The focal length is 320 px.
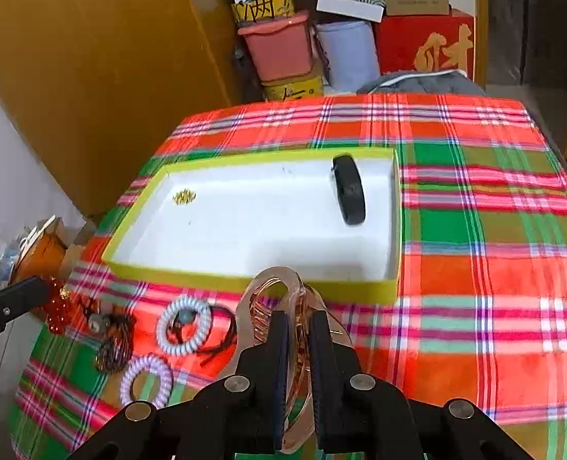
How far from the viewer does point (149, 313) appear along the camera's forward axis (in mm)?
271

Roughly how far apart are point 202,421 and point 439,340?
18.6 centimetres

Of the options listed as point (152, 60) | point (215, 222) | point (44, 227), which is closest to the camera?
point (215, 222)

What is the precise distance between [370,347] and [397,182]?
14.9cm

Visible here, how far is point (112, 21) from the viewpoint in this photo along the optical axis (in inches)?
23.99

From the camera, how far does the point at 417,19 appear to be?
2.846ft

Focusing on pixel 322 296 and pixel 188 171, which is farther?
pixel 188 171

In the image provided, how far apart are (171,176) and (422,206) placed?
0.971ft

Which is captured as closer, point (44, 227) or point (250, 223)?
point (250, 223)

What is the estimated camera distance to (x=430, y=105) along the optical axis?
38.8 cm

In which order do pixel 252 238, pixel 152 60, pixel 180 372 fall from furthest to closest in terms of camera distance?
pixel 152 60
pixel 252 238
pixel 180 372

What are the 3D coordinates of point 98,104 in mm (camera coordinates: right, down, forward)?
(-563, -384, 801)

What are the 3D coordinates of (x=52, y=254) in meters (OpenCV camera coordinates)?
(-0.719, 0.069, 0.800)

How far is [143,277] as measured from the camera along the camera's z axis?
0.288 m

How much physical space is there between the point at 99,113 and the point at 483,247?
40.28 inches

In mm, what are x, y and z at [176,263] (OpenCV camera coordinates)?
(-106, 32, 303)

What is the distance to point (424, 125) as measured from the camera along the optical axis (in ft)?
1.179

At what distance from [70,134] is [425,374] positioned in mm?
1159

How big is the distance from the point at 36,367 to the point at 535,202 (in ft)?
1.830

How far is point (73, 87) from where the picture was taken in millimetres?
748

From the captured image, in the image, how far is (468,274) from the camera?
0.717ft

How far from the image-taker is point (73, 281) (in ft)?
1.082

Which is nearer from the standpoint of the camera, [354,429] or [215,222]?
[354,429]
